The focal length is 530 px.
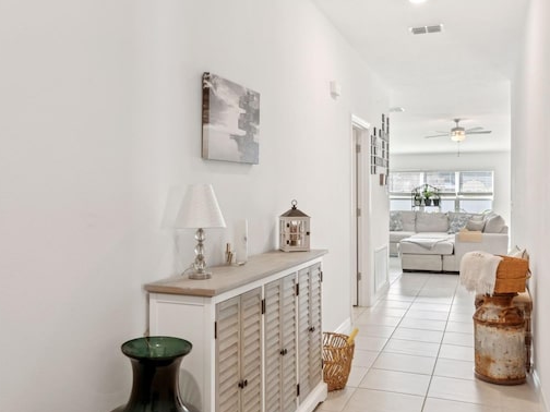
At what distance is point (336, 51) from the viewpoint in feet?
15.1

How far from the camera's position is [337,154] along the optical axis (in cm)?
471

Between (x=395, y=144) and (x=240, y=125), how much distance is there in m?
10.9

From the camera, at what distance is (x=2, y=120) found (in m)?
1.44

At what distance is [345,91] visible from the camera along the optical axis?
194 inches

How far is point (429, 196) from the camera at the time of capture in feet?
46.6

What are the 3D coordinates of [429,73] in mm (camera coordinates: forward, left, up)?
(6124, -1780, 1530)

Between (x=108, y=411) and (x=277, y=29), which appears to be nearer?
(x=108, y=411)

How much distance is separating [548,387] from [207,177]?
2.15 meters

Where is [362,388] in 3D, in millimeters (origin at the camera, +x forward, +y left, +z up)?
(3440, -570, -1188)

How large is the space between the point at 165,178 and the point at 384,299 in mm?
4796

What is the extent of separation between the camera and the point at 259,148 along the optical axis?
9.95ft

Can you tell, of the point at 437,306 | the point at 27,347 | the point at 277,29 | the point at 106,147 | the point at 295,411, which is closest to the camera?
the point at 27,347

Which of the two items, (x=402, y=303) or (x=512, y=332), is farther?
(x=402, y=303)

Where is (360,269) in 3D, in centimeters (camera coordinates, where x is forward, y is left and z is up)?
(592, -96, -71)

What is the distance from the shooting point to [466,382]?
359 cm

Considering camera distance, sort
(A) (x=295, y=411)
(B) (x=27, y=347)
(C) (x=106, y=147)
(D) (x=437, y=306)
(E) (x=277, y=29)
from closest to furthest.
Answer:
1. (B) (x=27, y=347)
2. (C) (x=106, y=147)
3. (A) (x=295, y=411)
4. (E) (x=277, y=29)
5. (D) (x=437, y=306)

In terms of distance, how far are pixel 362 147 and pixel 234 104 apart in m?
3.38

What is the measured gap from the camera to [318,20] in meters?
4.08

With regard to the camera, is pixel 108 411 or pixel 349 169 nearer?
pixel 108 411

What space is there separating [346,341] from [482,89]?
498 cm

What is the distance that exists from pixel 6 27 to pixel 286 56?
2243 mm

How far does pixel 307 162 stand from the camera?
3903 millimetres
